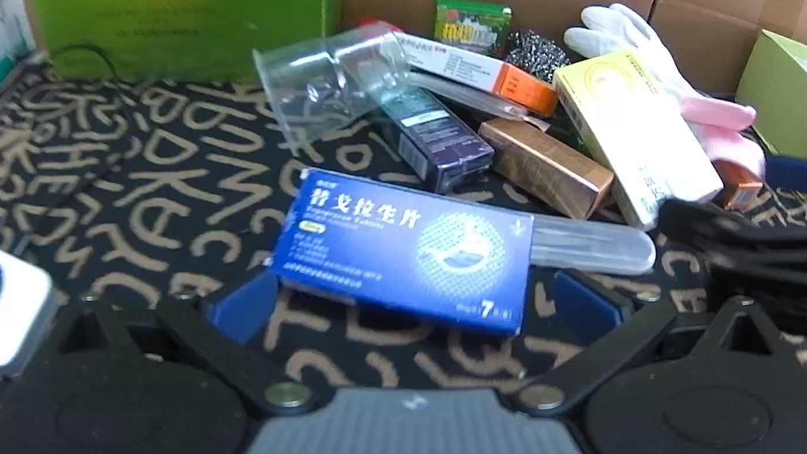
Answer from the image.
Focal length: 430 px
Measuring x from the photo's centre, increasing to the left, is the patterned cloth @ (x=190, y=211)'s horizontal error negative or positive?
positive
Placing a thin print of this photo face down on a lightbox and looking down through the paper, which side would the patterned cloth @ (x=190, y=211) appear on: right or left?
right
